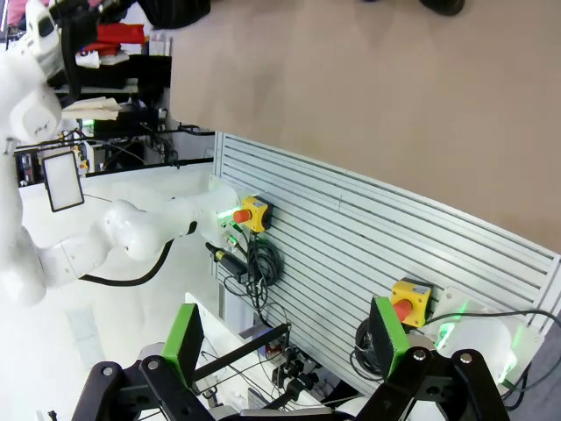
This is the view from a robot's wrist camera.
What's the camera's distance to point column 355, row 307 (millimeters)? Depth: 752 mm.
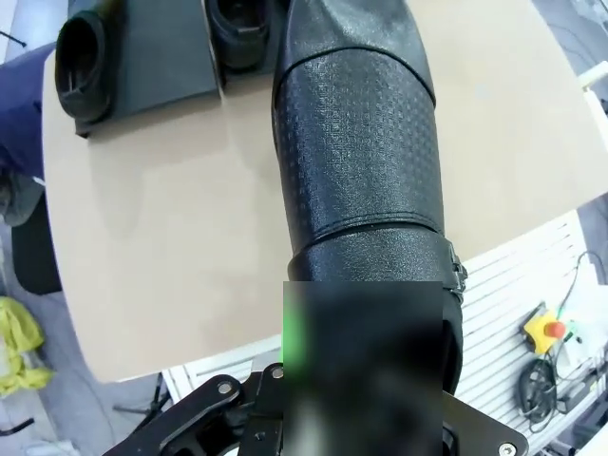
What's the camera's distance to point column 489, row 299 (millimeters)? Depth: 666 mm.
